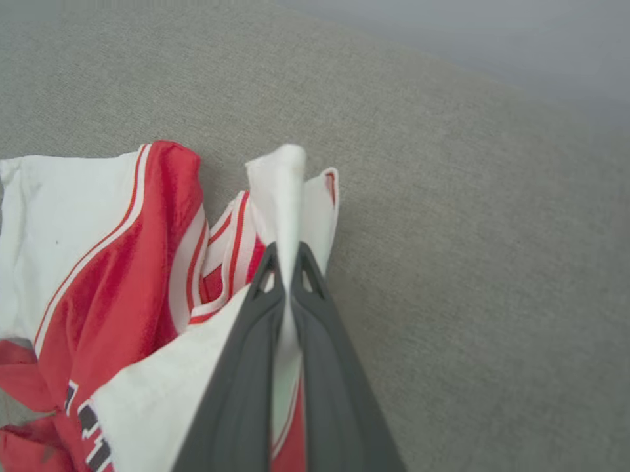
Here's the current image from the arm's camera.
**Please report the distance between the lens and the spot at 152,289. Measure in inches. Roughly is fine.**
7 inches

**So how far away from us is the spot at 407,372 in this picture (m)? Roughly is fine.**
0.19 meters

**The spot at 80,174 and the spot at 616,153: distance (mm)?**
388 millimeters

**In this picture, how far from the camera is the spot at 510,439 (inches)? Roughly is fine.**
7 inches

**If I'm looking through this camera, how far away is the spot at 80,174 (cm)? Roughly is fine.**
22 centimeters

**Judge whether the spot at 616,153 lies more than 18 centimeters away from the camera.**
yep

